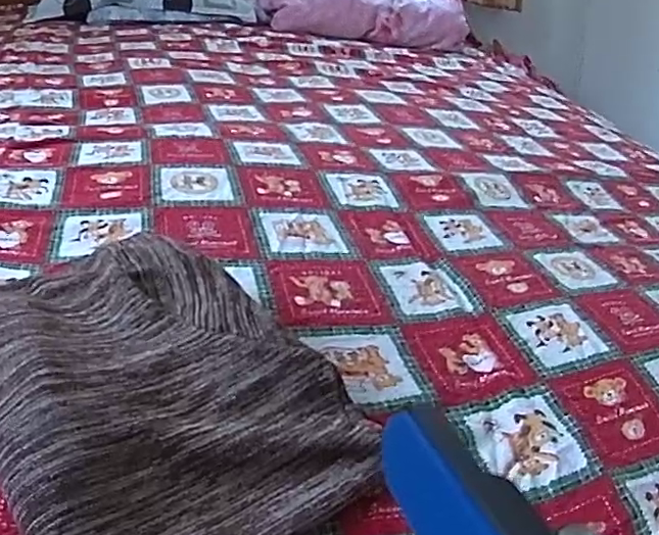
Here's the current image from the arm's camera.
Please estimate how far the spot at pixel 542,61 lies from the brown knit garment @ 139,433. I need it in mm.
roughly 2455 millimeters
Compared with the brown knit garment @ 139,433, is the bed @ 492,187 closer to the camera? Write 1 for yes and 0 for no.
0
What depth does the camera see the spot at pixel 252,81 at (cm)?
roughly 109 centimeters
